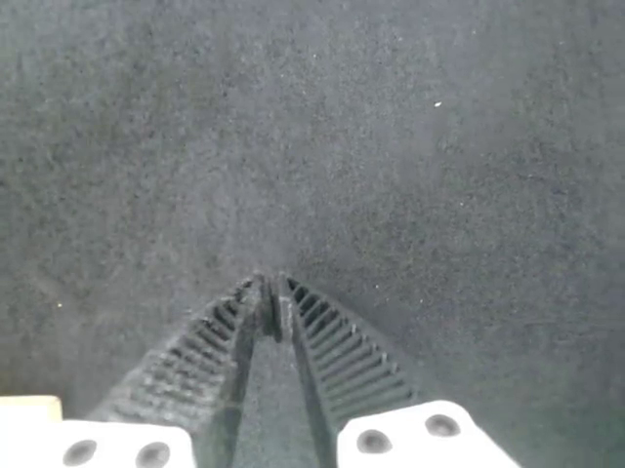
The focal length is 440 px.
What's the distance from my viewpoint to the spot at (73,168)? Answer in a sentence.
From where the picture was taken, the spot at (73,168) is about 139 millimeters away.

Need depth of the spot at (565,285) from the camera. Answer in a sentence.
Along the camera's viewing axis, the spot at (565,285) is 136 millimeters out.

dist the spot at (565,285) to the spot at (74,402)? Answer in a sentence.
The Euclidean distance from the spot at (565,285) to the spot at (74,402) measures 157 millimeters.

what is distance of the spot at (516,292) to the camera
Answer in a sentence.
The distance between the lens and the spot at (516,292) is 136 millimeters.

Give the depth of the spot at (136,288) relative to the camera. Answer in a sentence.
The range from the camera to the spot at (136,288) is 139 millimeters.

How far is the spot at (180,117) from me, looking through this camera? Answer in a sentence.
The range from the camera to the spot at (180,117) is 138 millimeters.

